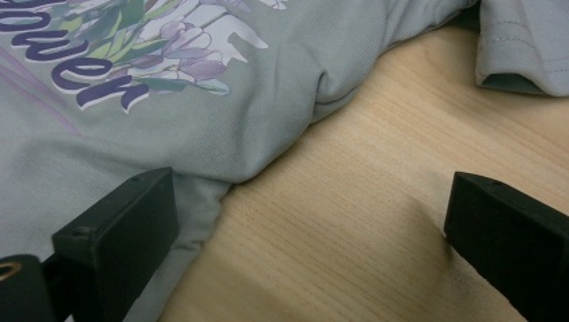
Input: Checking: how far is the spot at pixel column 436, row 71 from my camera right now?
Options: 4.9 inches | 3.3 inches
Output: 4.9 inches
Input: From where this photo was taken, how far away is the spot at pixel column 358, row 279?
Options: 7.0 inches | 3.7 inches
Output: 3.7 inches
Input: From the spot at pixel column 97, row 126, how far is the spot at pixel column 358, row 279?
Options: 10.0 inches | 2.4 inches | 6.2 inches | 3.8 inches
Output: 3.8 inches
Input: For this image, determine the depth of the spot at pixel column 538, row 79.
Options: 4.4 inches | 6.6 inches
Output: 4.4 inches
